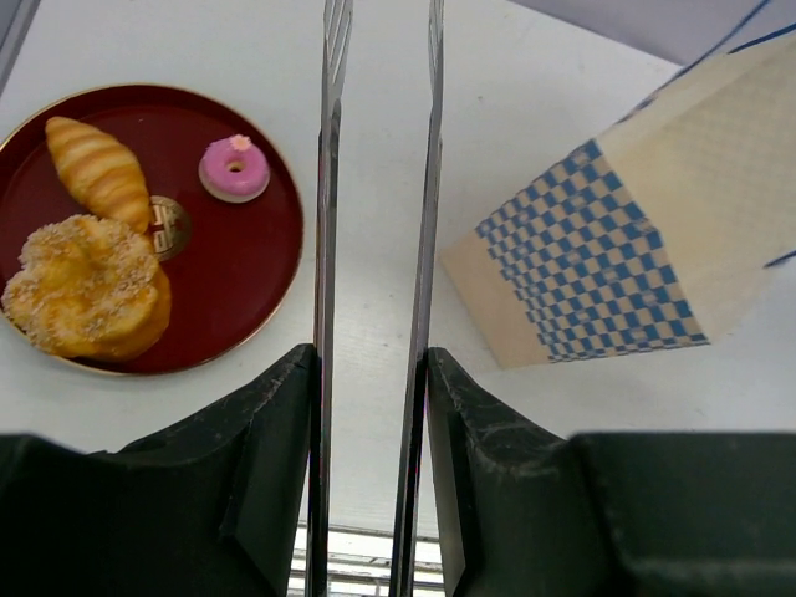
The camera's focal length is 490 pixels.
Input: Grasp planning: width of the croissant at (98, 168)? Give it in cm. Tell me briefly.
Output: 7.1 centimeters, roughly.
Input: The croissant at (98, 168) — real length? Give it in cm. Tell me briefly.
Output: Around 12.0 centimeters long.
Input: What depth does the camera see the croissant at (98, 168) at? Give it in cm. Answer in a sentence.
Output: I'd say 45.0 centimeters.
Input: What's the camera's distance to the sugared bun at (87, 290)? Give it in cm. Tell me briefly.
Output: Depth: 40.9 centimeters.
Input: how far is the plate at (238, 286) from the croissant at (98, 168) in real life
Give it in cm. Answer in a sentence.
Output: The distance is about 16.7 centimeters.
Input: what is distance of the bag at (622, 238) to the camera
Give it in cm. Answer in a sentence.
Output: The camera is 32.3 centimeters from the bag at (622, 238).
